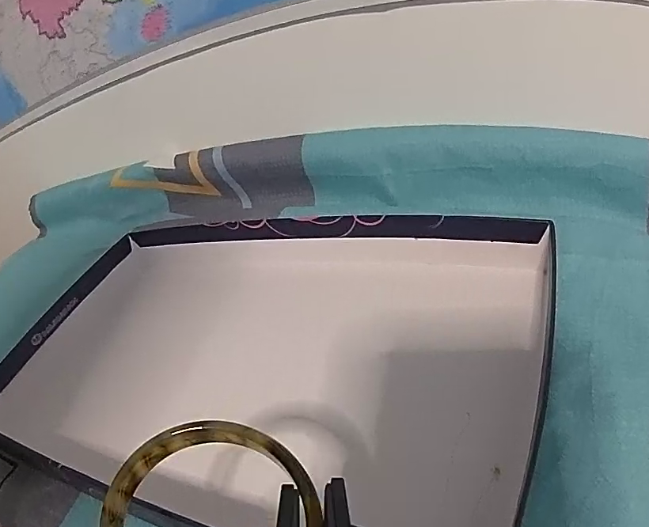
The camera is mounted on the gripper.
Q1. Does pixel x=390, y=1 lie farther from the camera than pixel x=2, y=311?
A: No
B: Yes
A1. A

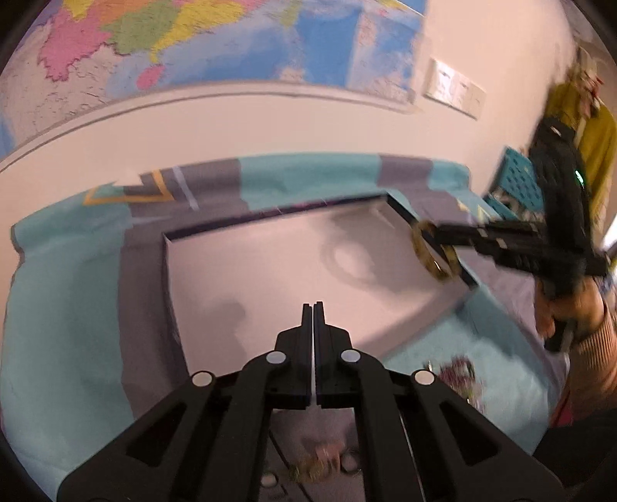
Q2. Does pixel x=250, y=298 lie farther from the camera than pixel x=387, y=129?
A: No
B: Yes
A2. A

